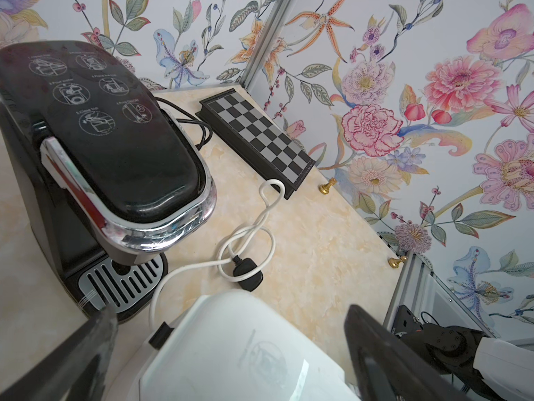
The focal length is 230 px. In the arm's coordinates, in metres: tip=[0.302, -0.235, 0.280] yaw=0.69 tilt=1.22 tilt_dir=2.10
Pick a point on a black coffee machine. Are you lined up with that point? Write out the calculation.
Black coffee machine: at (116, 184)
Going straight down, the gripper lands at: (143, 376)
Error right in the image: about -0.065 m
Error up in the image: about 0.075 m
Image right, in the arm's axes = (cos(yaw), sin(yaw)) = (cos(0.69), sin(0.69)) = (0.771, 0.637)
Image up, in the arm's axes = (-sin(yaw), cos(yaw)) = (-0.637, 0.771)
Move = error right * image right + error up * image up = -0.065 * (0.771, 0.637) + 0.075 * (-0.637, 0.771) = (-0.098, 0.016) m
New position = tip + move = (0.302, -0.235) + (-0.098, 0.016) = (0.204, -0.219) m
Length of the move = sqrt((-0.098)^2 + 0.016^2) = 0.099 m
Lined up (within 0.02 m)? 0.099 >= 0.02, so no
